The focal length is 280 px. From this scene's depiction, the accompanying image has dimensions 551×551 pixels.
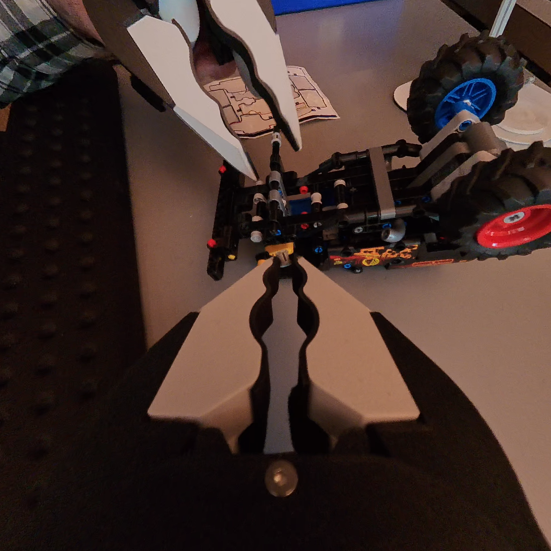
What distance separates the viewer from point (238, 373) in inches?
2.85

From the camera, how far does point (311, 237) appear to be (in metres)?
0.183

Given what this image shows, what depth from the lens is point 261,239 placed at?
18.0cm

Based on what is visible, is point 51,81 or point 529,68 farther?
point 529,68

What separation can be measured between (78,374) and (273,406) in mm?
116

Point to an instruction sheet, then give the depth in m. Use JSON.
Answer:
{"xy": [308, 98], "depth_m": 0.320}

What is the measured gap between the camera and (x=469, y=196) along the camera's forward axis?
0.395ft

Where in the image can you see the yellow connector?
[276,249]

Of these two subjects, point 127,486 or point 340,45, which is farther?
point 340,45

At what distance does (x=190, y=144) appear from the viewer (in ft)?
0.949

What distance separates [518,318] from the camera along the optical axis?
197 millimetres

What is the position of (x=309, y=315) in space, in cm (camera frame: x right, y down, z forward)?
(1.3, 1.5, 10.1)

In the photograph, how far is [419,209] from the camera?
0.489ft

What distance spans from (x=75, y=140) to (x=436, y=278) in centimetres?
33.2

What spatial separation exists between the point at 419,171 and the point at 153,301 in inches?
7.72

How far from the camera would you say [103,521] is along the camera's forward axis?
1.71 inches

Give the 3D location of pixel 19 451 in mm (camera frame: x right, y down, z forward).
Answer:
(-132, 91, 145)

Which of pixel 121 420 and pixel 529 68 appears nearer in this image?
pixel 121 420

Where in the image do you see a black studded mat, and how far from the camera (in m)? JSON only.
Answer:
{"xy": [54, 241], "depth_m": 0.208}

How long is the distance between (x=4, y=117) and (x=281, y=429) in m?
0.698
